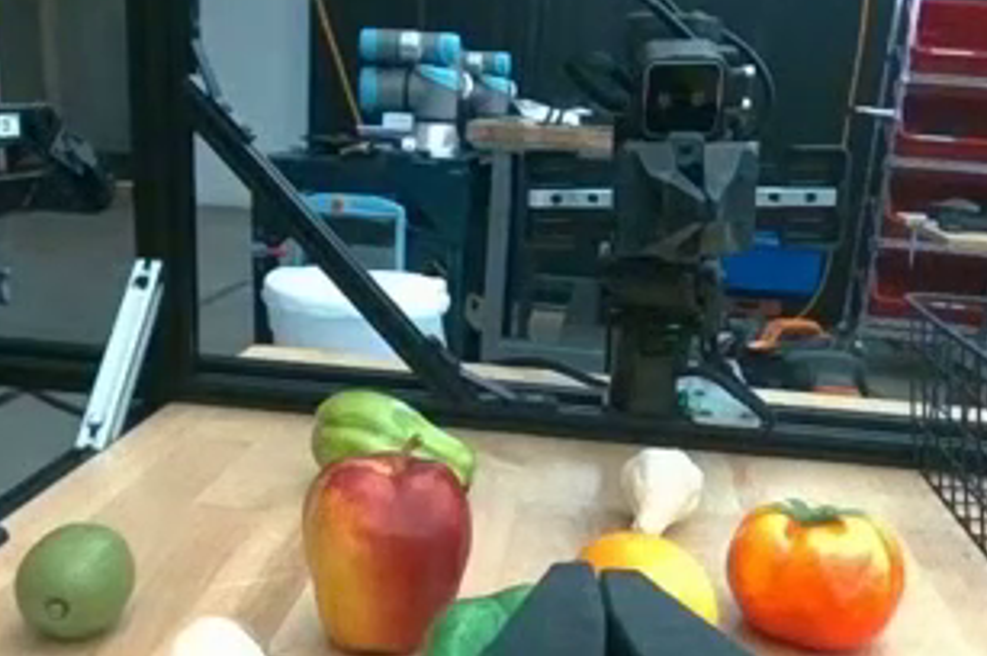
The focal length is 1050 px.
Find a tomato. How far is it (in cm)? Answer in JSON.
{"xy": [814, 564], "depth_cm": 47.1}
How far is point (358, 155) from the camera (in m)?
2.789
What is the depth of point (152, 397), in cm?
78.3
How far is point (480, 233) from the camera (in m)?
2.923
